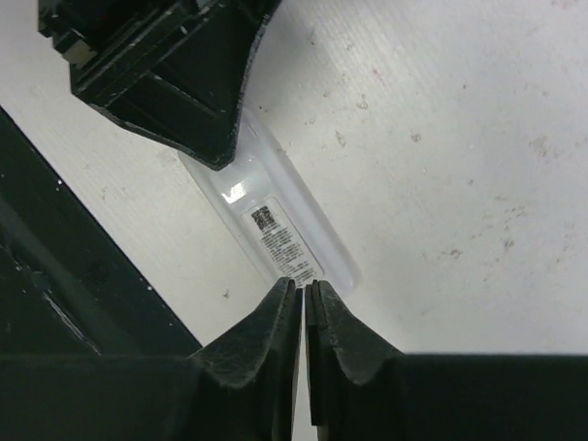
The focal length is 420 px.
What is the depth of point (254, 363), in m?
0.072
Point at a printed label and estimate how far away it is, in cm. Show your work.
Pixel: (272, 228)
Endpoints: (268, 255), (299, 234)
Size in the image = √((299 - 268)² + (255 - 234)²) = 37 px
Actual size ≈ 2.2 cm
Depth = focal length · actual size / size in the image = 420 · 2.2 / 37 = 25.0 cm
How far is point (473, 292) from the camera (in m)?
0.275
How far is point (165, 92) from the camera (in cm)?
16.4
